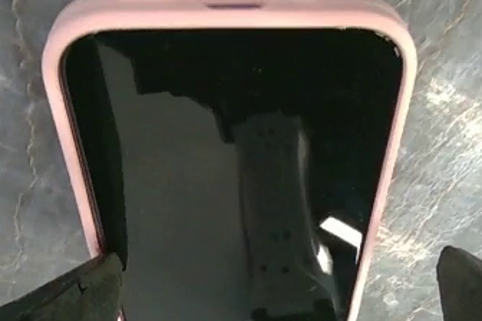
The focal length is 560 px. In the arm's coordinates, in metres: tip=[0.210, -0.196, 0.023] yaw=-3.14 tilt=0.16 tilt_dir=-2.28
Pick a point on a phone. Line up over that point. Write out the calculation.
Phone: at (234, 191)
Where the gripper would land: (276, 239)
Gap right in the image ≈ -0.010 m
Gap up in the image ≈ 0.020 m
Image right, in the arm's axes = (cos(yaw), sin(yaw)) = (cos(-3.14), sin(-3.14)) = (-1.000, -0.002)
Image up, in the arm's axes = (-sin(yaw), cos(yaw)) = (0.002, -1.000)
Move = gap right × image right + gap up × image up = -0.010 × (-1.000, -0.002) + 0.020 × (0.002, -1.000) = (0.010, -0.020) m
Target = tip + move = (0.210, -0.196) + (0.010, -0.020) = (0.220, -0.216) m
Length of the move = √(0.010² + (-0.020)²) = 0.022 m
Lined up to begin with (within 0.02 m)? 0.022 ≥ 0.02, so no
